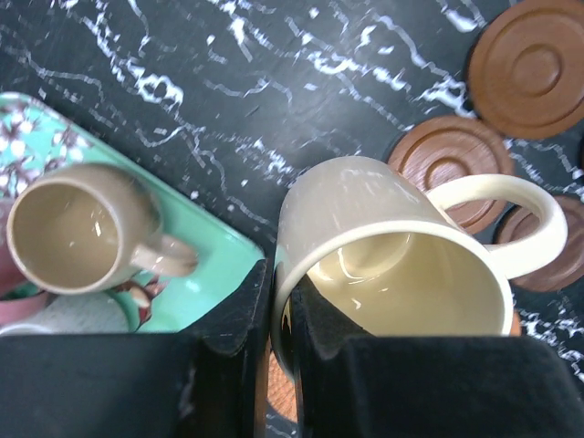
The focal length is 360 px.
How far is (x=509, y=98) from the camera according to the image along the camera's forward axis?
0.29 metres

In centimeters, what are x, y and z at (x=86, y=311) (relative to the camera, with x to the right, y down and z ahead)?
(-16.6, 7.5, 29.6)

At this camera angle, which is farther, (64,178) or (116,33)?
(116,33)

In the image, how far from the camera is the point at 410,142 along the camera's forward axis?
304 mm

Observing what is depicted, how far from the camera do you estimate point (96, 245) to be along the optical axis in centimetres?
31.9

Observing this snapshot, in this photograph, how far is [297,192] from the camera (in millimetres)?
174

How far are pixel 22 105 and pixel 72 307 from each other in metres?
0.19

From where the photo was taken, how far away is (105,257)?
314 mm

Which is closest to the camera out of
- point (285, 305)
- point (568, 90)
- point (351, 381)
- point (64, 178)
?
point (351, 381)

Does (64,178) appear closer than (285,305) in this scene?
No

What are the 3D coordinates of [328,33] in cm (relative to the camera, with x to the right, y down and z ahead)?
(3.6, -15.8, 30.0)

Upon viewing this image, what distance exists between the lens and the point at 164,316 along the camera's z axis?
357mm

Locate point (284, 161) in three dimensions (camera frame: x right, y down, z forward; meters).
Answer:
(-0.001, -0.054, 0.324)

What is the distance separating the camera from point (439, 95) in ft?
1.00

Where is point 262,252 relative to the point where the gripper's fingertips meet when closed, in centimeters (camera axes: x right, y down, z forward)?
(-2.0, 1.0, 18.6)

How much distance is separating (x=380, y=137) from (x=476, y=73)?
90 mm

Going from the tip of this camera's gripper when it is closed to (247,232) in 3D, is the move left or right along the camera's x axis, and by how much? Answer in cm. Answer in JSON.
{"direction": "left", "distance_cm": 3.4}

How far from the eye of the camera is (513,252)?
12.3cm

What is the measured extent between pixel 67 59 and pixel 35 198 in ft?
0.47

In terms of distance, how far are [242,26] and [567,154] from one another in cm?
30.2

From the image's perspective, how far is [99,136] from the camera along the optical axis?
32.9 cm

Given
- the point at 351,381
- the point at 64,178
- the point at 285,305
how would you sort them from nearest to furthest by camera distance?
the point at 351,381 → the point at 285,305 → the point at 64,178

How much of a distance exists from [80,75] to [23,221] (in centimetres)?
14.5

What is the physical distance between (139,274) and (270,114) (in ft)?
0.65

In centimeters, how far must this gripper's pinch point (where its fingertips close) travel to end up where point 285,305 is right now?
3.8

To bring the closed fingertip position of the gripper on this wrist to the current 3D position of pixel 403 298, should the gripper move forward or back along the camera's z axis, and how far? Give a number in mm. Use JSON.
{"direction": "forward", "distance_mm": 25}

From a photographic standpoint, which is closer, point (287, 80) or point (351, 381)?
point (351, 381)
